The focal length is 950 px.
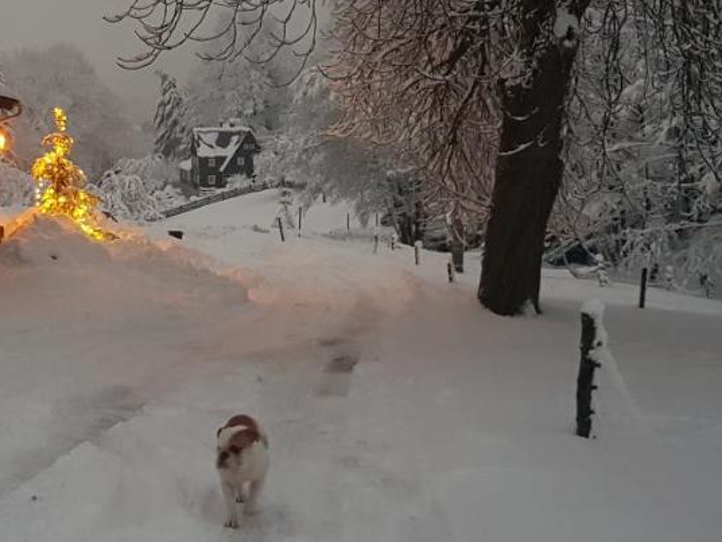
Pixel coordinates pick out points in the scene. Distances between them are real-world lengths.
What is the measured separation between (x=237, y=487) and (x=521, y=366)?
20.5ft

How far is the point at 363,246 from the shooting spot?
144 feet

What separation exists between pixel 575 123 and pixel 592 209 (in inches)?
438

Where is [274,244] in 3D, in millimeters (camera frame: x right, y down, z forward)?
(-3660, -1091, 39764)

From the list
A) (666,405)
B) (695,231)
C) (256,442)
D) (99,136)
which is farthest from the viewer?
(99,136)

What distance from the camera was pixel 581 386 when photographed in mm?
8627

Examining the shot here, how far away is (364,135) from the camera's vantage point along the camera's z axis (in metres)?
19.8

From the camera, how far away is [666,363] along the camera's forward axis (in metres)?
13.0

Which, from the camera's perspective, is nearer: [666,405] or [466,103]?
[666,405]

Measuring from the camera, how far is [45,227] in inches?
827

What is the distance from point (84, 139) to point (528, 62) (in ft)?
183

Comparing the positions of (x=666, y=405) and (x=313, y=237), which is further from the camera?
(x=313, y=237)

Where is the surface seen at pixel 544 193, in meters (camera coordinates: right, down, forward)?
(2.80, -1.22, 15.94)

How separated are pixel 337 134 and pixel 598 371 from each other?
13.2 m

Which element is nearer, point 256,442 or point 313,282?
point 256,442

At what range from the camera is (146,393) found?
9870 millimetres

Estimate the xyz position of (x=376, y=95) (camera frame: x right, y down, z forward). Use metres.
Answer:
(0.23, -3.27, 18.12)

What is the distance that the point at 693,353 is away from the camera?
13934mm

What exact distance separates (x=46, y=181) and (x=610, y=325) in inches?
885

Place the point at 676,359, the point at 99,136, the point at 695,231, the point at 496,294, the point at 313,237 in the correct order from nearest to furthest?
the point at 676,359
the point at 496,294
the point at 695,231
the point at 313,237
the point at 99,136

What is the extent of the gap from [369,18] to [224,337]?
17.7ft

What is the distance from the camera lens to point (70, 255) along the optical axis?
64.3 feet

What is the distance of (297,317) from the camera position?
655 inches
